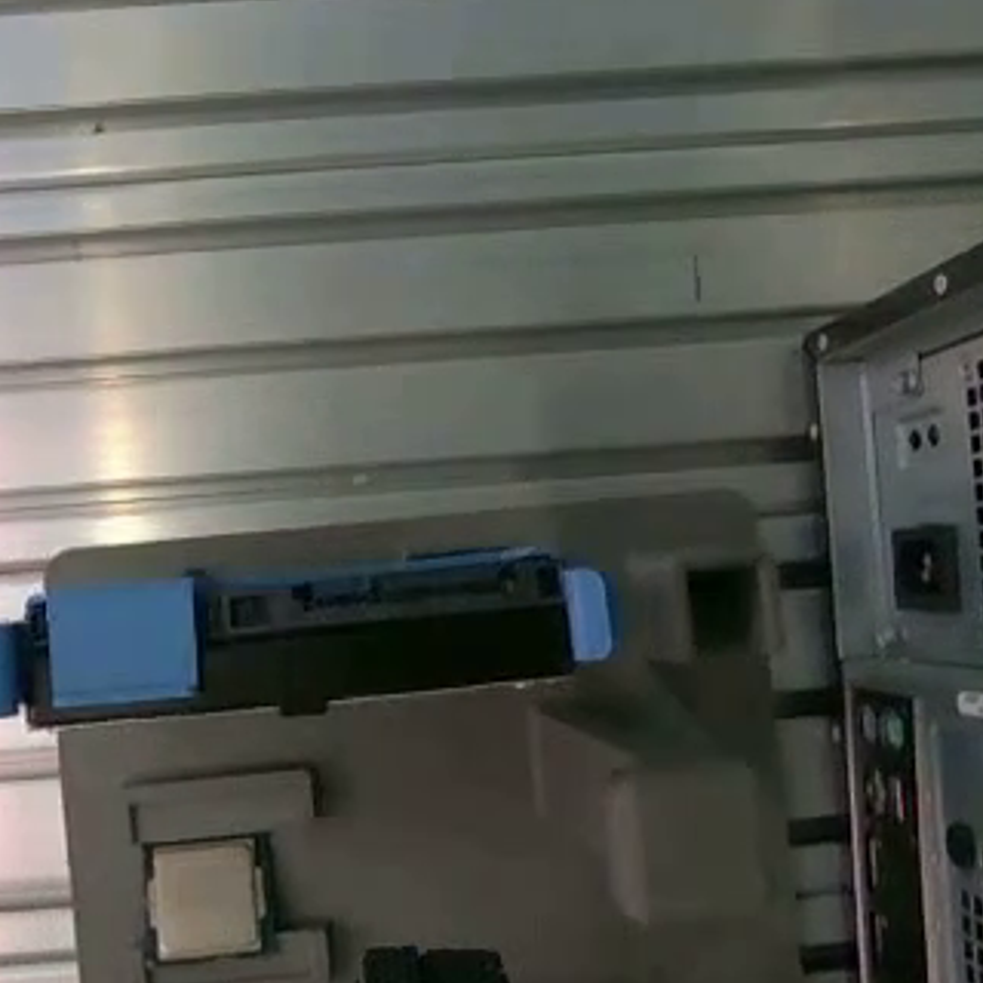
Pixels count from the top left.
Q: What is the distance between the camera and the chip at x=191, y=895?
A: It's roughly 357 millimeters from the lens.
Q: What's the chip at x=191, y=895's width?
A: 34 millimeters or so.
